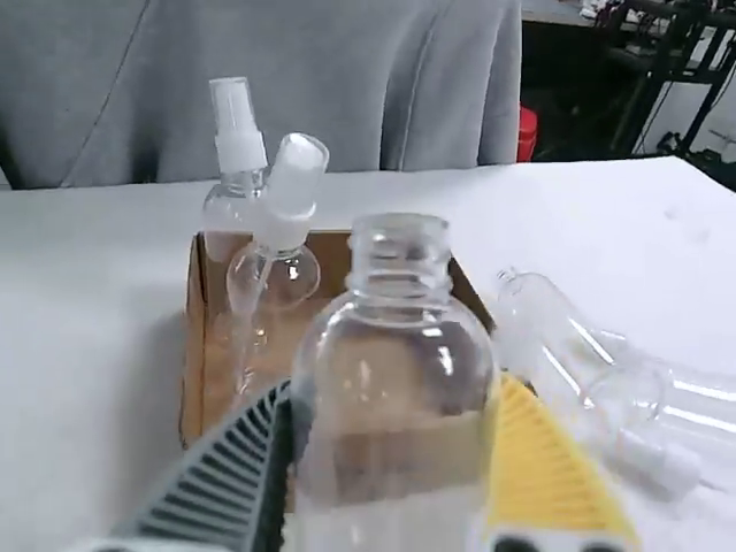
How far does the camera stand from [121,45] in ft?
1.261

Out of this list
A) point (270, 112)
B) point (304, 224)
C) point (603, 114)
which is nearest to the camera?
point (304, 224)

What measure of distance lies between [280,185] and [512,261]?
10.72 inches

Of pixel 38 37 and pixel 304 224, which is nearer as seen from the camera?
pixel 304 224

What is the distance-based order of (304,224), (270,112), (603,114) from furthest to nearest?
(603,114) → (270,112) → (304,224)

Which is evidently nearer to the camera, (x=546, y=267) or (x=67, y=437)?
(x=67, y=437)

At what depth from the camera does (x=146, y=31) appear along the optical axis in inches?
15.11

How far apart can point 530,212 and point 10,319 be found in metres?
0.430

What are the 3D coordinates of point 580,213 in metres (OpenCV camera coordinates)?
(0.208, -0.063, 0.515)

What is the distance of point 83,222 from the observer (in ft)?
1.309

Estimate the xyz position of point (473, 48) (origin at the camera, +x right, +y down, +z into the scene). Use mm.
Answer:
(96, -213, 486)

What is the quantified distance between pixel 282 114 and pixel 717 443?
0.398 metres

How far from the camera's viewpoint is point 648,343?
370mm

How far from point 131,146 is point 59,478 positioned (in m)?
0.289

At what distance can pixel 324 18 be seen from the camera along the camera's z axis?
1.350ft

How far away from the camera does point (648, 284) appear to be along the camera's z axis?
431mm

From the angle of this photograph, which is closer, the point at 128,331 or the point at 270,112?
the point at 128,331

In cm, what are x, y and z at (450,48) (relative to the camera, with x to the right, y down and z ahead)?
(7.4, -20.9, 47.8)

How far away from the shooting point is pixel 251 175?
0.854 feet

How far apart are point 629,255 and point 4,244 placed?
0.498 metres

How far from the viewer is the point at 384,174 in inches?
21.07

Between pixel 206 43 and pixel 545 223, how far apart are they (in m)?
0.331

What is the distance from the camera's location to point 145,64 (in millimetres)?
399
